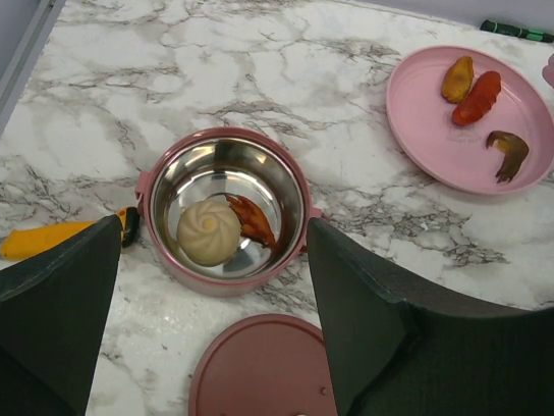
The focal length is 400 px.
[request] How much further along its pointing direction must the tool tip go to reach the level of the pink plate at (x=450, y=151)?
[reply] 9.2 inches
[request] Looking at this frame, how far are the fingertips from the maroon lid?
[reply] 9.8 inches
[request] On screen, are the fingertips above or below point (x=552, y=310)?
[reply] above
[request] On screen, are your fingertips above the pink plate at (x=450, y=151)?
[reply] no
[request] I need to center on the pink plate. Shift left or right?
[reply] right
